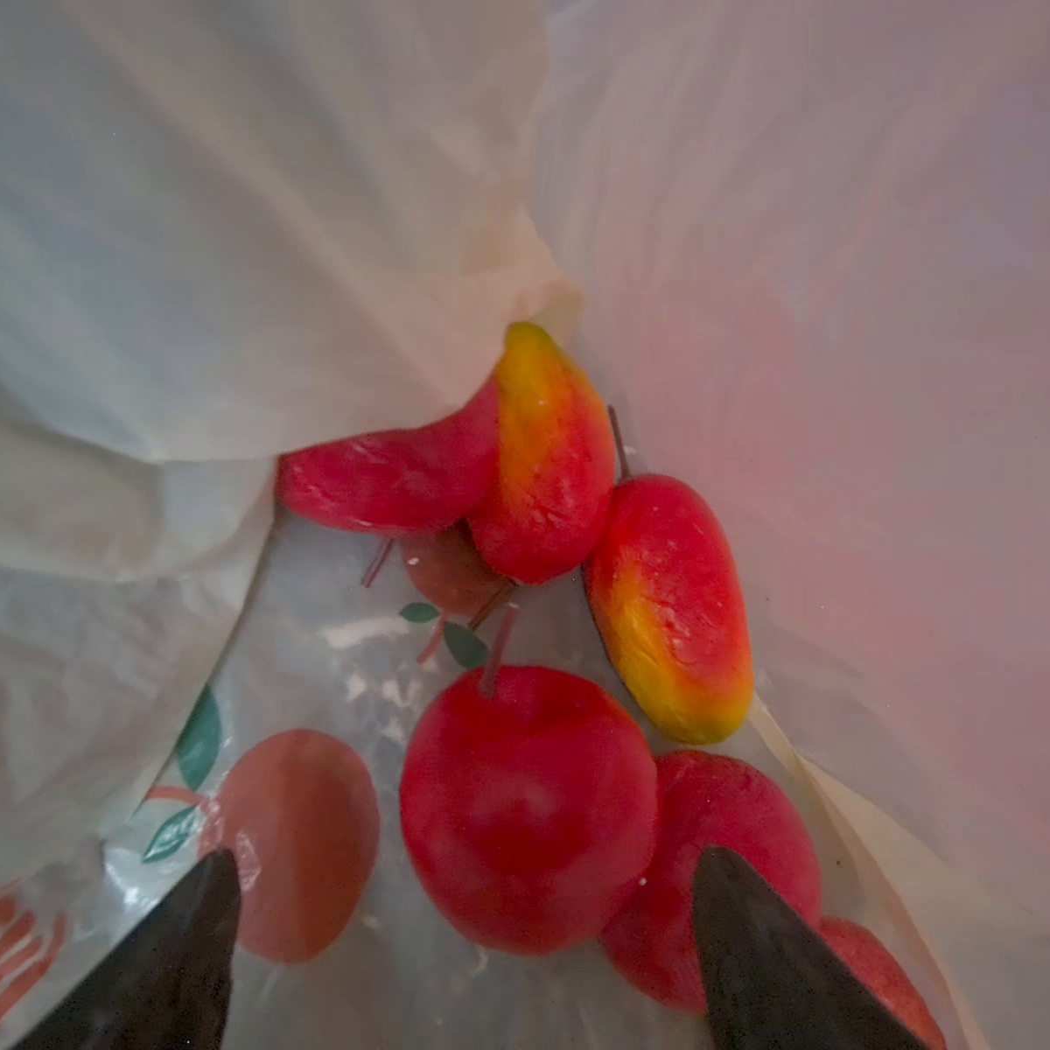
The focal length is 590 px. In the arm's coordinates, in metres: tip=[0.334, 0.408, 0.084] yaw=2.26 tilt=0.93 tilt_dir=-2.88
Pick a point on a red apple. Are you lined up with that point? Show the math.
Red apple: pixel (528, 767)
Going straight down, the gripper lands at: (344, 836)
Error right in the picture ≈ 0.028 m
Error up in the picture ≈ 0.016 m
Picture right, in the arm's axes = (cos(yaw), sin(yaw)) = (cos(2.26), sin(2.26)) = (-0.636, 0.772)
Picture up, in the arm's axes = (-sin(yaw), cos(yaw)) = (-0.772, -0.636)
Move = error right × picture right + error up × picture up = 0.028 × (-0.636, 0.772) + 0.016 × (-0.772, -0.636) = (-0.030, 0.011) m
New position = tip + move = (0.334, 0.408) + (-0.030, 0.011) = (0.304, 0.419) m
Length of the move = √((-0.030)² + 0.011²) = 0.032 m
Lined up (within 0.02 m)? 0.032 ≥ 0.02, so no
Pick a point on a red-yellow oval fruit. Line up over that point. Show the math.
Red-yellow oval fruit: pixel (668, 603)
Going straight down, the gripper lands at: (344, 836)
Error right in the picture ≈ 0.087 m
Error up in the picture ≈ 0.060 m
Picture right, in the arm's axes = (cos(yaw), sin(yaw)) = (cos(2.26), sin(2.26)) = (-0.636, 0.772)
Picture up, in the arm's axes = (-sin(yaw), cos(yaw)) = (-0.772, -0.636)
Move = error right × picture right + error up × picture up = 0.087 × (-0.636, 0.772) + 0.060 × (-0.772, -0.636) = (-0.102, 0.029) m
New position = tip + move = (0.334, 0.408) + (-0.102, 0.029) = (0.232, 0.437) m
Length of the move = √((-0.102)² + 0.029²) = 0.106 m
Lined up to begin with (within 0.02 m)? 0.106 ≥ 0.02, so no
